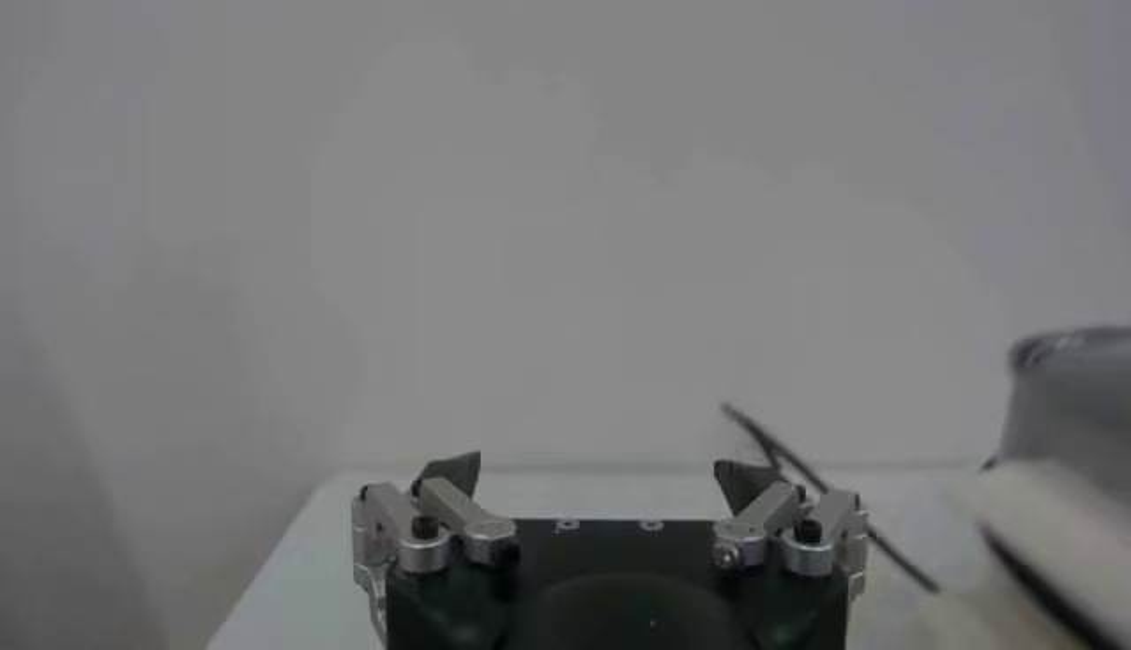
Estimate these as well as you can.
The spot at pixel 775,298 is 16.6 cm above the table.
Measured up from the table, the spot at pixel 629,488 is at 0.0 cm.
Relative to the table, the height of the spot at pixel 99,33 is 37.5 cm.
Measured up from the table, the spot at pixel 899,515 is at 0.0 cm.
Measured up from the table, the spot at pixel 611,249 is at 20.9 cm.
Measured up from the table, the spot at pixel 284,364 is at 10.0 cm.
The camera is 29.7 cm above the table.
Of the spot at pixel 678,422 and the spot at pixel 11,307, the spot at pixel 678,422 is lower.
